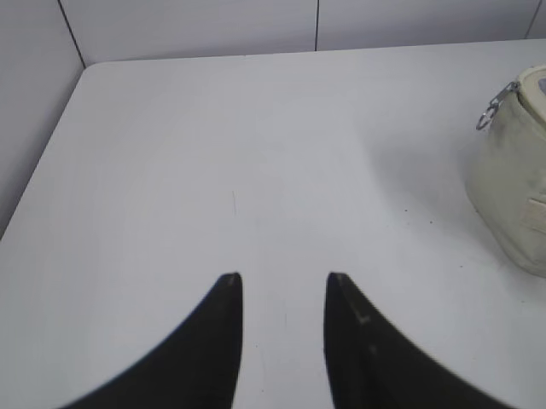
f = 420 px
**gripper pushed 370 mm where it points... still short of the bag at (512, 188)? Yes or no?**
No.

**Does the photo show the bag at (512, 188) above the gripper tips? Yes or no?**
Yes.

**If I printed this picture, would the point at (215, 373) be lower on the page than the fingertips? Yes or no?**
Yes.

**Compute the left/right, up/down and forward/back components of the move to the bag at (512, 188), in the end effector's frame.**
Right 21.7 cm / down 6.3 cm / forward 26.9 cm.

